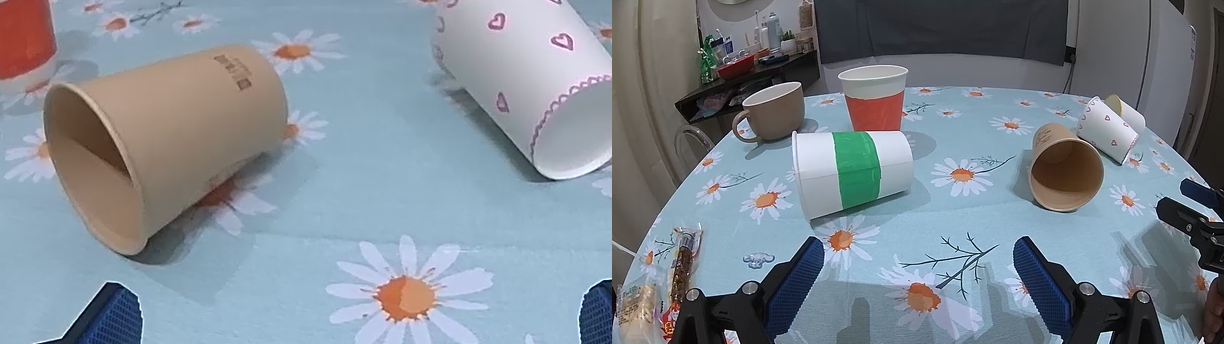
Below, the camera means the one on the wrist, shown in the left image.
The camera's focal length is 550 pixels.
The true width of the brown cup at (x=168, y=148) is 0.057 m.
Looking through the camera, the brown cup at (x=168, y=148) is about 0.182 m away.
